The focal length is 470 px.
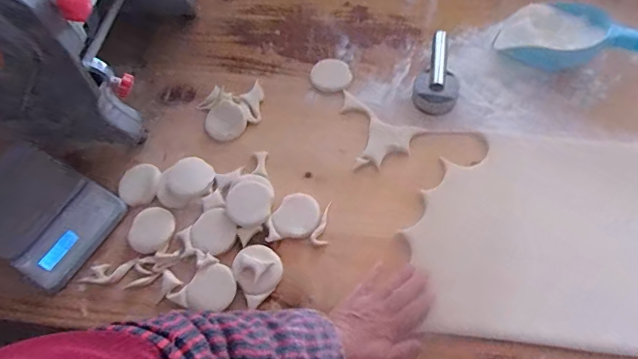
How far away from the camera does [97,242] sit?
753 mm

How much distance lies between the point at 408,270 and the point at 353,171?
0.186m

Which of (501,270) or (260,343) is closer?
(260,343)

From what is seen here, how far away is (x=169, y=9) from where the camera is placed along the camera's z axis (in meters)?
0.890

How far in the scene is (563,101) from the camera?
2.558 feet

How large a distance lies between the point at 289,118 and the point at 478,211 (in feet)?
1.144

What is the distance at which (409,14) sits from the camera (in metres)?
0.899

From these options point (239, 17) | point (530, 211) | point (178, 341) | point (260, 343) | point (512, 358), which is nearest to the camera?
point (178, 341)

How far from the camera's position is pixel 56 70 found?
63.2cm

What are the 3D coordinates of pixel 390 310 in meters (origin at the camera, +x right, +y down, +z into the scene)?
(0.097, 0.175, 0.640)

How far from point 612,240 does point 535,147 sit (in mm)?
176

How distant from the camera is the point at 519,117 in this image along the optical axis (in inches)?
30.29

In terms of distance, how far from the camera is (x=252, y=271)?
0.688 metres

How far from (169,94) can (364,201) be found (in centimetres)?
40.4

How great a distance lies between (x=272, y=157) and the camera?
784 millimetres

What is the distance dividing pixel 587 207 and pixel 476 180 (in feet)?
0.536

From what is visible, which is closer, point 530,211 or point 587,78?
point 530,211

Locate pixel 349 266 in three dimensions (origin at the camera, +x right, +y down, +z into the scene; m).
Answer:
(0.045, 0.126, 0.699)

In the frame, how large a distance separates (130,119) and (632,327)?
786mm

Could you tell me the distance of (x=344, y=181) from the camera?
2.480 feet

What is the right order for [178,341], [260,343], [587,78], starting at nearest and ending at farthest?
1. [178,341]
2. [260,343]
3. [587,78]

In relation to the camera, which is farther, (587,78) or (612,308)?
(587,78)

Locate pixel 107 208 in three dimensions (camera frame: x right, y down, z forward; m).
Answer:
(-0.327, 0.043, 0.755)
